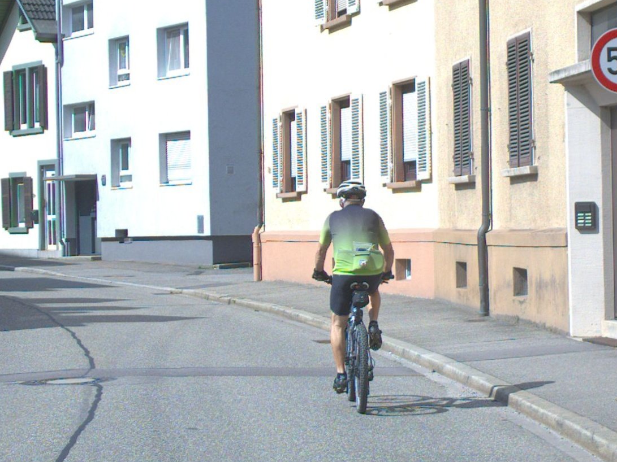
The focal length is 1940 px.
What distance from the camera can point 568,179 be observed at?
2137 cm

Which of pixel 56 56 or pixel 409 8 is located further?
pixel 56 56

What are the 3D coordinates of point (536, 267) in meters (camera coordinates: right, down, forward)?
(2.66, 0.43, 22.63)

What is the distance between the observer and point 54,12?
57.6 meters

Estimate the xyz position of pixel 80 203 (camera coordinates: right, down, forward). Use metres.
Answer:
(-6.73, -0.80, 57.08)

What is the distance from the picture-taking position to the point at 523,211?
77.0ft

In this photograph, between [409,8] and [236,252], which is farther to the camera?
[236,252]

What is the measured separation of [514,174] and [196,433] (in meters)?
11.4

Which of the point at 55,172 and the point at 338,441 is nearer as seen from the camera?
the point at 338,441

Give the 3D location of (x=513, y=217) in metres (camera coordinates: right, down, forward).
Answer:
(2.55, -0.16, 24.18)

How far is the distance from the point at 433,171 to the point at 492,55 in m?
3.72

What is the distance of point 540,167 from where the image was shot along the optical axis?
22.2 meters

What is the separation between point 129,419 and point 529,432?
291 centimetres

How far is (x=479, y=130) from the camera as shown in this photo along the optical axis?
26.0 m

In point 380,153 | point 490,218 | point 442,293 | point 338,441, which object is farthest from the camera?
point 380,153

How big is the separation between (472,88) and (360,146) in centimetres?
699

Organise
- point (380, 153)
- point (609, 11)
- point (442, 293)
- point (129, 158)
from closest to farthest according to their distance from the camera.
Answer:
point (609, 11) → point (442, 293) → point (380, 153) → point (129, 158)

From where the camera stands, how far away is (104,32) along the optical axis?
184 ft

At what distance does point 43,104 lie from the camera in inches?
2360

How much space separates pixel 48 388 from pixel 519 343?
215 inches

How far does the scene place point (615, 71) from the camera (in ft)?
56.4

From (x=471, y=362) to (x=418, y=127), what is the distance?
39.1 feet

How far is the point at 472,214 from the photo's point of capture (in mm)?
26883
